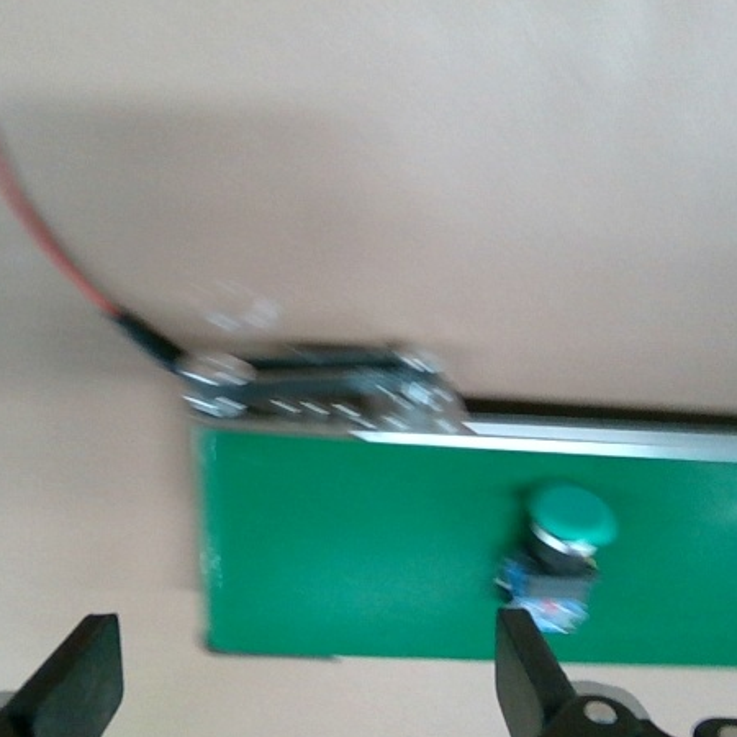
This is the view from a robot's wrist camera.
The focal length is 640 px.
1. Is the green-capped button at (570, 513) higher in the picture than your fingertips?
yep
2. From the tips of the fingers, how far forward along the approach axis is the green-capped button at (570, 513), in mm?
roughly 153 millimeters
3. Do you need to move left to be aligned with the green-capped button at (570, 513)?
nope
